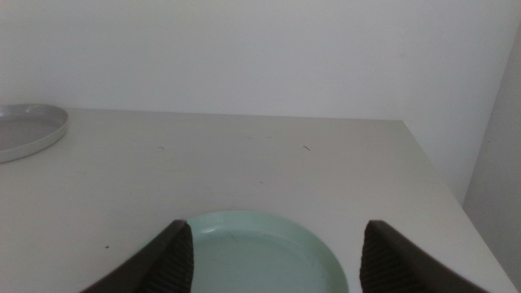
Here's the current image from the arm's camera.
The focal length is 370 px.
The axial distance from the jaws to the mint bowl at 254,254 is 19 centimetres.
For a straight-on approach to the mint bowl at 254,254, shift the end effector 1 centimetre to the left and 14 centimetres down.
